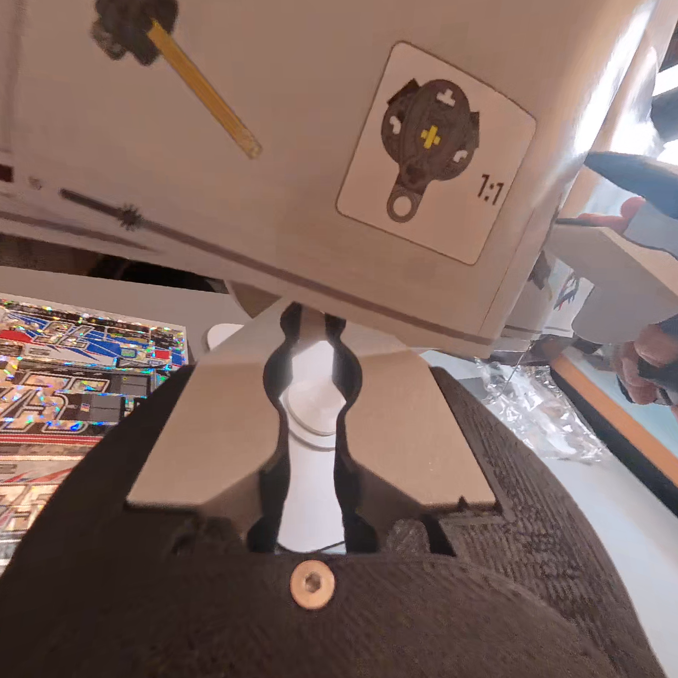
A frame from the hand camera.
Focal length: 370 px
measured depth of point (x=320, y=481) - 30.0 cm
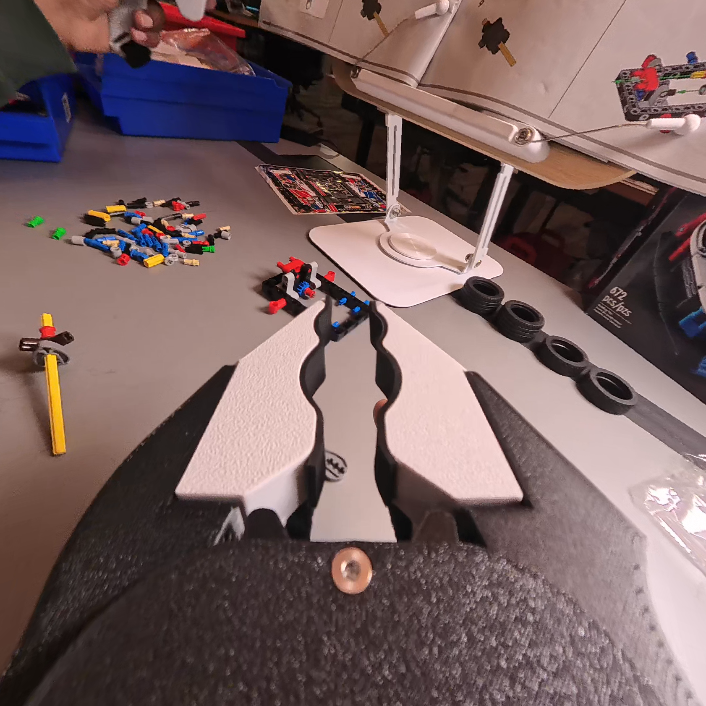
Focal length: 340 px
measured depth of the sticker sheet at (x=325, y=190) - 51.4 cm
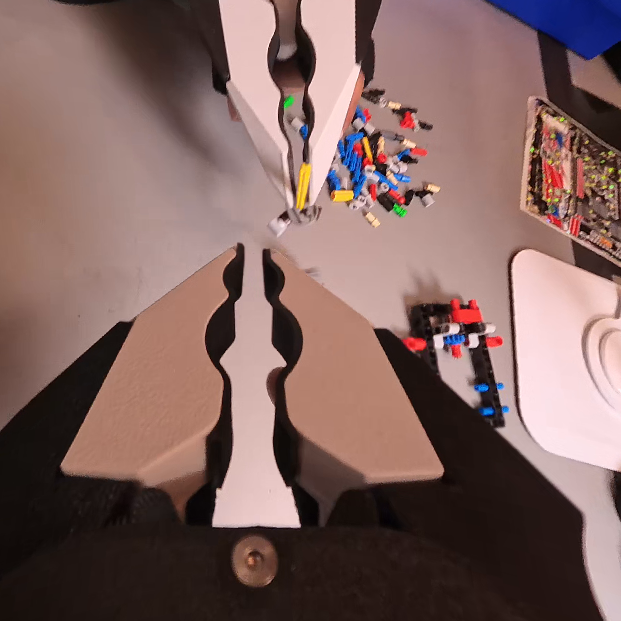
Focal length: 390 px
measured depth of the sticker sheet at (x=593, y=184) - 45.7 cm
